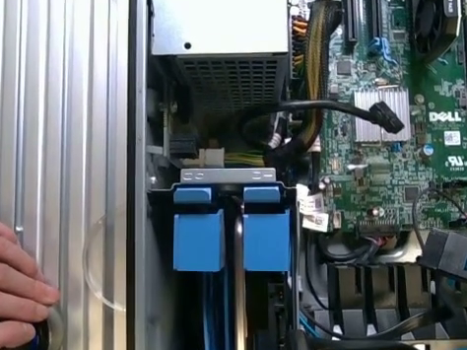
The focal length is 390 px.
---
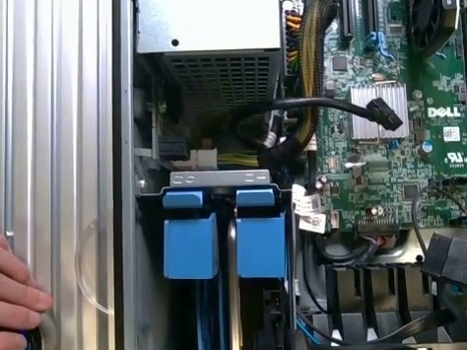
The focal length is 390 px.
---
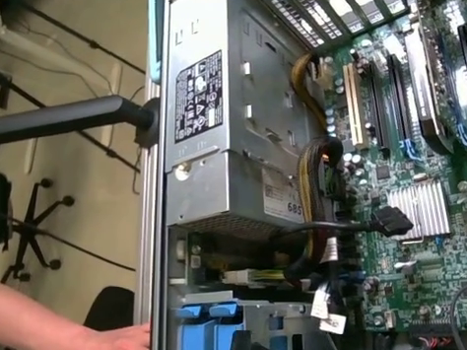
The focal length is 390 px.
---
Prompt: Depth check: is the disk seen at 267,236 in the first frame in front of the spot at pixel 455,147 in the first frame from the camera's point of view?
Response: Yes

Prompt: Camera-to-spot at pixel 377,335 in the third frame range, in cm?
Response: 31.0 cm

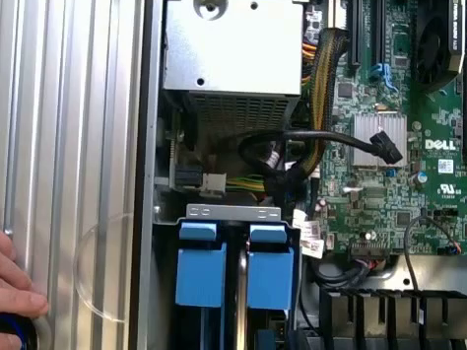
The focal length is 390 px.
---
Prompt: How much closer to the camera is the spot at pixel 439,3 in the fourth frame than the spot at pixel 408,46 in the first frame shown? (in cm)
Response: 5.3 cm

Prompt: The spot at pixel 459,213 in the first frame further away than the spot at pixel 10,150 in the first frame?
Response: No

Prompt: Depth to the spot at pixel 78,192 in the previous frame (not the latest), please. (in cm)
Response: 261.9 cm

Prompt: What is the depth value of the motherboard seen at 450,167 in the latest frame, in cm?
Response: 31.9 cm

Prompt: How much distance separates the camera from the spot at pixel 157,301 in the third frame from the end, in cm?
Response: 20.1 cm

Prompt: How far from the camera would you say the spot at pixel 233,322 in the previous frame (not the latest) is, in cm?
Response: 24.7 cm

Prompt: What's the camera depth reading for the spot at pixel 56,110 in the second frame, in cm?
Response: 35.8 cm

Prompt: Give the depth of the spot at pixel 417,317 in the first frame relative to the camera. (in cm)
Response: 19.8 cm

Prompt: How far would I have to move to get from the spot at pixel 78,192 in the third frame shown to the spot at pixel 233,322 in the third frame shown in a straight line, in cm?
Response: 258.7 cm

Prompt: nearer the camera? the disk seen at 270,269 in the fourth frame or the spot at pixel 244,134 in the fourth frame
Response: The disk seen at 270,269 in the fourth frame

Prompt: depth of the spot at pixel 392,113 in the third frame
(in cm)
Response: 35.3 cm

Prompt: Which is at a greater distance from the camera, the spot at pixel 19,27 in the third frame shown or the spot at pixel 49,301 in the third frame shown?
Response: The spot at pixel 19,27 in the third frame shown

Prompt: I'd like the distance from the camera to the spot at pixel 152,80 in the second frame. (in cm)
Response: 19.4 cm

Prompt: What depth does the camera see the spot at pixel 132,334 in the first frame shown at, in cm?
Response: 16.3 cm

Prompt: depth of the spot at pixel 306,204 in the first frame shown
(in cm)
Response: 25.5 cm

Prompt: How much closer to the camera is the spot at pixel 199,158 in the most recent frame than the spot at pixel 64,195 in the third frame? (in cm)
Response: 248.7 cm

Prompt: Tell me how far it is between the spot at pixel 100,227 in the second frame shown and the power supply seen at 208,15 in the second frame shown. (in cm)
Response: 23.0 cm

